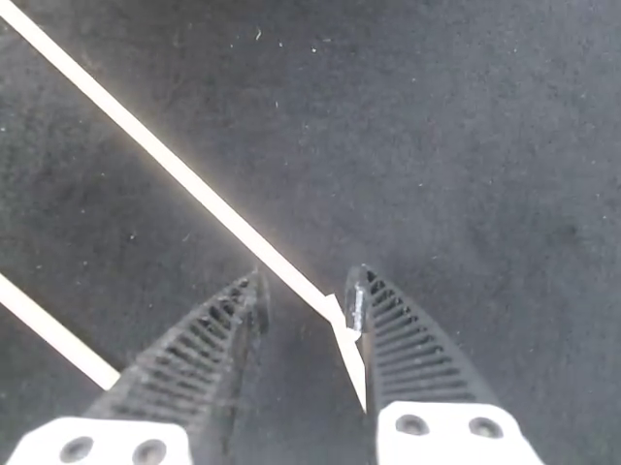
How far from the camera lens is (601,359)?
17.8cm

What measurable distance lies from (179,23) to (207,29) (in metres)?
0.011

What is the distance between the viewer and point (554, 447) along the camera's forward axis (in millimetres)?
167

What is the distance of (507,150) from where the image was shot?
191mm

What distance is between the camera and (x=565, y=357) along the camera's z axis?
6.91 inches

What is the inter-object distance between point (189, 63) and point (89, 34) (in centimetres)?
4.0

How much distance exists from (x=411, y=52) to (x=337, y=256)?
9.7 centimetres

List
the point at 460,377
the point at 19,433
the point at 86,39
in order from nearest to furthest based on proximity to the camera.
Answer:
the point at 460,377
the point at 19,433
the point at 86,39

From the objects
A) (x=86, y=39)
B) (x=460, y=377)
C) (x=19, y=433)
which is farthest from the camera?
(x=86, y=39)

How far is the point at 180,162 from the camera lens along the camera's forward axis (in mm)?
168

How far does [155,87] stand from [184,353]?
11.6cm

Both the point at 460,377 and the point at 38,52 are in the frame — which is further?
the point at 38,52

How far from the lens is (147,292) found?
156mm

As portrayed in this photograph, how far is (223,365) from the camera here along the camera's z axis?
0.096 m

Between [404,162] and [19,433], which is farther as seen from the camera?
[404,162]

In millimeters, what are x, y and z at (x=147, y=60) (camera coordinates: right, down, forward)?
(-62, -66, 175)

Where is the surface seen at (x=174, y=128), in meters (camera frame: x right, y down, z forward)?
(-0.051, -0.038, 0.171)

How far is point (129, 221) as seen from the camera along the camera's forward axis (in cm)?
16.1

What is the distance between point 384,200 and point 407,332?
83 millimetres

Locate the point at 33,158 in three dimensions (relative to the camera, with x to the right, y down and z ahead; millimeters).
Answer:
(-99, -25, 160)

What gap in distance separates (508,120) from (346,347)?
122 mm

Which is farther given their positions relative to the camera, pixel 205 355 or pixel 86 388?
pixel 86 388

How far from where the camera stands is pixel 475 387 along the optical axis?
87mm
